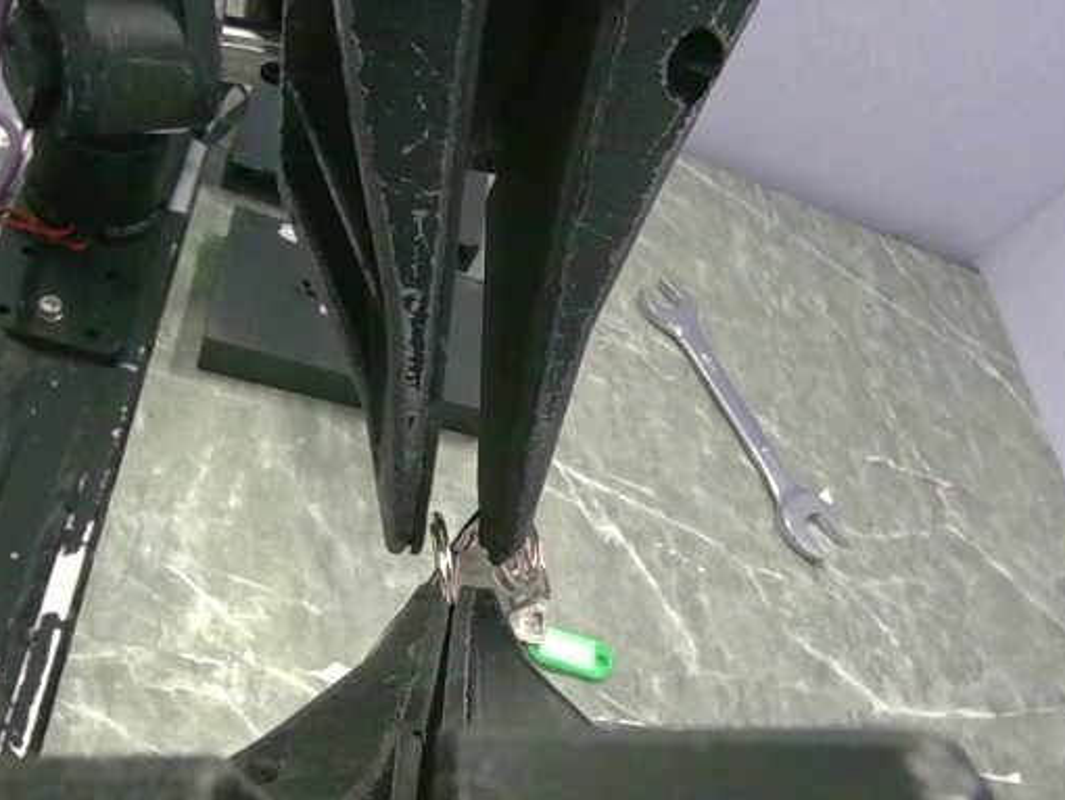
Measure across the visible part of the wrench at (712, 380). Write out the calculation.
Real span ≈ 19.6 cm
Opposite edges: (653, 290), (809, 525)
Apparent span = √((809 − 653)² + (525 − 290)²) = 282 px
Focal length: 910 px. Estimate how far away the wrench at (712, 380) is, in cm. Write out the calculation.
Depth = focal length × real span ÷ apparent span = 910 × 19.6 ÷ 282 = 63.2 cm
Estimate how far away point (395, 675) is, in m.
0.103
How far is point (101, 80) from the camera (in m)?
0.372
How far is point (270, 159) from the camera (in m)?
0.525
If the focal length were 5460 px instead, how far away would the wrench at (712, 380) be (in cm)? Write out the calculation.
Depth = focal length × real span ÷ apparent span = 5460 × 19.6 ÷ 282 = 379.5 cm
